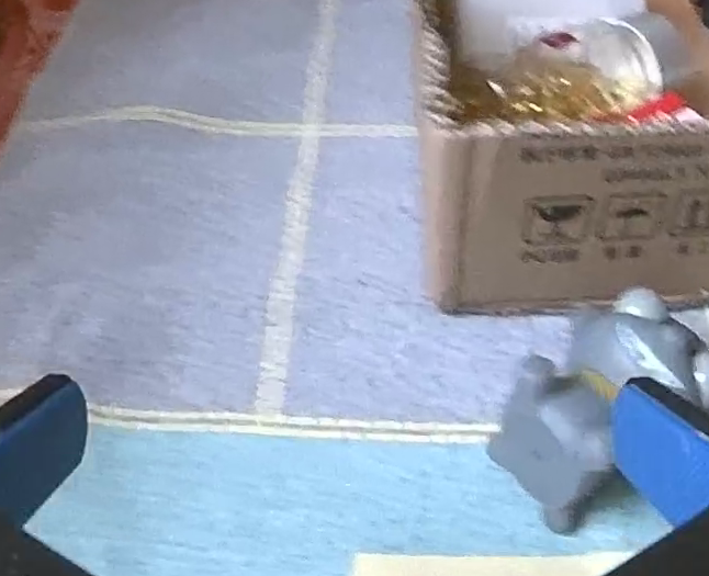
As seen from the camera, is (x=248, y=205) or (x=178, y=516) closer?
(x=178, y=516)

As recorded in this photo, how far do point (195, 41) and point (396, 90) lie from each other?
0.361ft

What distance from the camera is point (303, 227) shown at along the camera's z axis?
0.309 metres

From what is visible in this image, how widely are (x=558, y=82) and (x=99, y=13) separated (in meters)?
0.264

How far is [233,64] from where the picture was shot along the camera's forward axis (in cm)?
38.1

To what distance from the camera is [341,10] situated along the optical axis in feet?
1.371

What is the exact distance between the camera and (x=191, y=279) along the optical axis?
0.954 feet

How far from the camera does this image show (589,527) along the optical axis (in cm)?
22.4

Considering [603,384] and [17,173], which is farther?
[17,173]

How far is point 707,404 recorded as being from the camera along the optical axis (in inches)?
8.42

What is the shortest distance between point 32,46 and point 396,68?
16.95 inches

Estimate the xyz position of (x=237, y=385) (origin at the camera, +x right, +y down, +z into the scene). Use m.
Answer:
(-0.037, 0.032, 0.261)

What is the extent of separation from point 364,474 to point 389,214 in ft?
0.367

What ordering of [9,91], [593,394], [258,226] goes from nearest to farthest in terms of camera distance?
1. [593,394]
2. [258,226]
3. [9,91]

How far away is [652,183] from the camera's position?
0.767ft

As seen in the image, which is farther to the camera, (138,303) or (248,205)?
(248,205)

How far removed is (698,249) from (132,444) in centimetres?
19.2

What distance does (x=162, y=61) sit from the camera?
38.5 centimetres

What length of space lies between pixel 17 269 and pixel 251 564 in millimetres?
146

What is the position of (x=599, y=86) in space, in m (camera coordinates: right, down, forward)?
(0.094, -0.076, 0.298)

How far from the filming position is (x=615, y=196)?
23.7cm

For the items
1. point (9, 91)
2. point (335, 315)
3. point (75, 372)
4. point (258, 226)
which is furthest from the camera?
point (9, 91)

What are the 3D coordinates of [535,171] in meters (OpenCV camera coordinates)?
(0.052, -0.033, 0.231)
